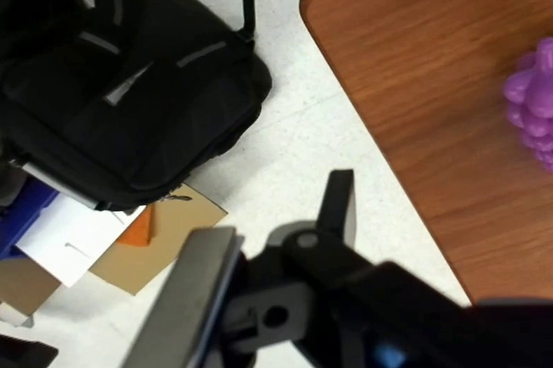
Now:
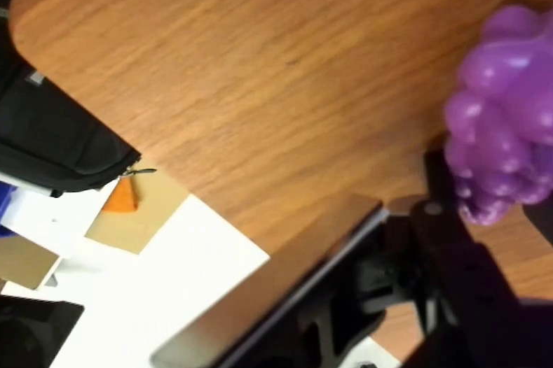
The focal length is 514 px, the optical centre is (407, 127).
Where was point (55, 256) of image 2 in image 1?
[58, 283]
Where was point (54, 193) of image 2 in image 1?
[99, 206]
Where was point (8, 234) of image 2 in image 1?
[18, 254]
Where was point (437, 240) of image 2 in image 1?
on the gripper
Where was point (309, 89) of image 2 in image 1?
[479, 59]
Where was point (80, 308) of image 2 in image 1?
[54, 351]
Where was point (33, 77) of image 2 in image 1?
[110, 96]
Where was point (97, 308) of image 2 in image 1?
[66, 356]
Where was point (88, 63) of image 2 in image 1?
[347, 29]
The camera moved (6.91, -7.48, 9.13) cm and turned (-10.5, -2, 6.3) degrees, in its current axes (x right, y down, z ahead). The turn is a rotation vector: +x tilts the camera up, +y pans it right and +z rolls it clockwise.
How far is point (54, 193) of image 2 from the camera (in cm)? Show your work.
In image 1: (99, 206)
Lens distortion: small
With the camera's turn undone = (99, 206) rotated by (10.5, 2, -6.3) degrees = (133, 142)
Parallax in x = 133 − 54 = 79 px
Pixels from centre = 133 − 407 = -274 px
Depth = (focal length × move right − pixels from centre × move ahead) ÷ parallax = (514 × 6.91 − (-274) × 9.13) ÷ 79 = (3551.74 − (-2501.62)) ÷ 79 = 6053.36 ÷ 79 = 76.6 cm
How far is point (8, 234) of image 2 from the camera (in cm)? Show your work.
In image 1: (18, 254)
Lens distortion: small
With the camera's turn undone = (18, 254) rotated by (10.5, 2, -6.3) degrees = (68, 194)
Parallax in x = 68 − 8 = 60 px
Pixels from centre = 68 − 407 = -339 px
Depth = (focal length × move right − pixels from centre × move ahead) ÷ parallax = (514 × 6.91 − (-339) × 9.13) ÷ 60 = (3551.74 − (-3095.07)) ÷ 60 = 6646.81 ÷ 60 = 110.8 cm
